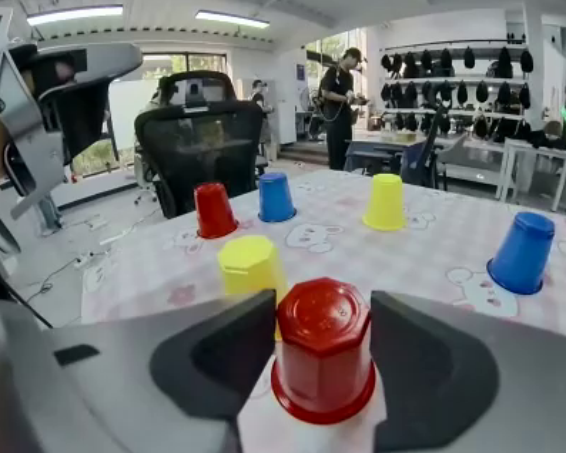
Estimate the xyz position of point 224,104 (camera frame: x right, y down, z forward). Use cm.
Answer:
(-24.1, -45.9, 75.0)

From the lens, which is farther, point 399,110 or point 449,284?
point 399,110

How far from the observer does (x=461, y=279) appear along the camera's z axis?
19.9 centimetres

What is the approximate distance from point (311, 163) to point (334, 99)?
7.312ft

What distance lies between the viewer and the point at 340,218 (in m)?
0.369

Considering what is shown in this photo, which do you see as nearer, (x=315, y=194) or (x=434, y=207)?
(x=434, y=207)

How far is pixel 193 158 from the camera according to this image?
0.882 metres

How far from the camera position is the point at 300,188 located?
1.726 feet

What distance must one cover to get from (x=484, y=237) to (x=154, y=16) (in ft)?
15.395

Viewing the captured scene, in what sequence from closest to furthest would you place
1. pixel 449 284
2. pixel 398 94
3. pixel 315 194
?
pixel 449 284 < pixel 315 194 < pixel 398 94

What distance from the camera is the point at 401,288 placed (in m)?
0.213

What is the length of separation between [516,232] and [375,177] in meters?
0.212

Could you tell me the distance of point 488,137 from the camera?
5.650 ft

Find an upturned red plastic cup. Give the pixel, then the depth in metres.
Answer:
(324, 363), 0.091 metres

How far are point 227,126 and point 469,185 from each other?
3.142 metres

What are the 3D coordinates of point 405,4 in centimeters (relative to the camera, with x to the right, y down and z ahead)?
(176.4, -335.6, 188.1)

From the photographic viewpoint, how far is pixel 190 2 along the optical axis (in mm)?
2136

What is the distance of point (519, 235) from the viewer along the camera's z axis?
148 mm
